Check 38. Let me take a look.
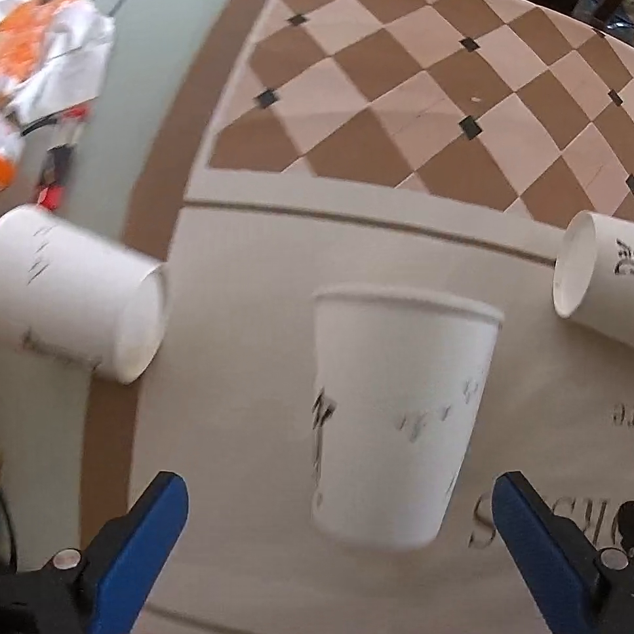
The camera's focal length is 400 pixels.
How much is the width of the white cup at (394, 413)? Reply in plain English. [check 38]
2.3 in, roughly.

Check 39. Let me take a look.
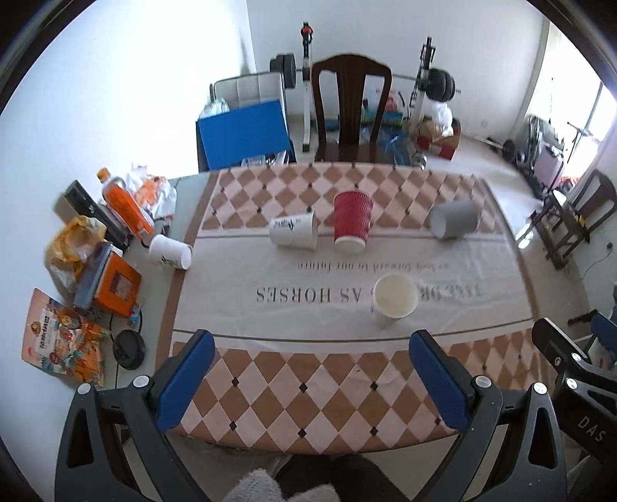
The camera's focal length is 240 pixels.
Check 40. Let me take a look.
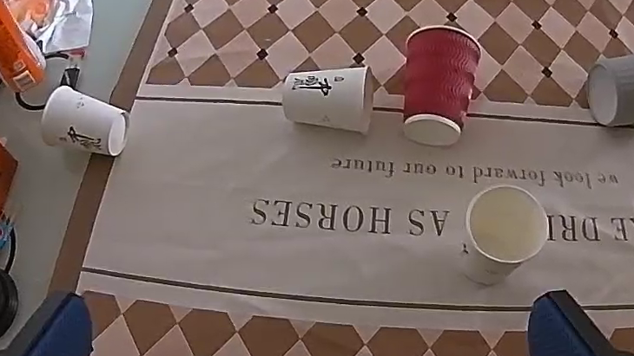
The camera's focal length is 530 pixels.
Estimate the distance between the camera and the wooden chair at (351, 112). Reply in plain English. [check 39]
Looks like 43.0 in.

